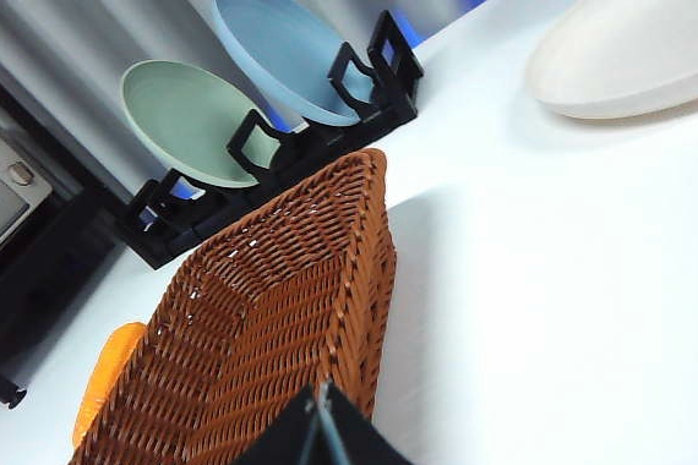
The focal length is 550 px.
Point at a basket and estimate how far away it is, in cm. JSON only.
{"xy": [276, 308], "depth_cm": 41.6}
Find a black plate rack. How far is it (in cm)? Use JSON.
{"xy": [161, 225], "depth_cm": 74.0}
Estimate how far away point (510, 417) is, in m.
0.239
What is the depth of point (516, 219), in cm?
33.3
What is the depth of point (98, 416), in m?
0.336
